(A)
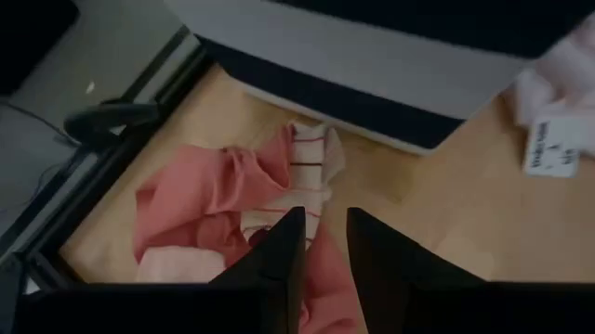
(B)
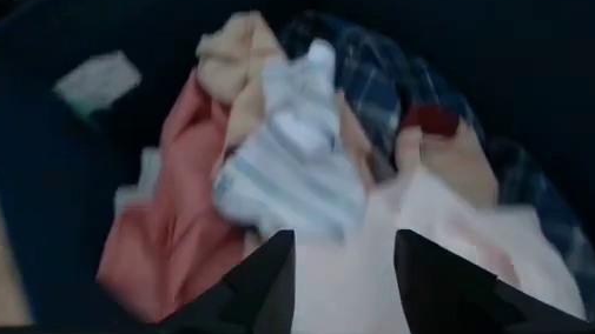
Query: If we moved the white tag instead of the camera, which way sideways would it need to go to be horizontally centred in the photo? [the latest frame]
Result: Right
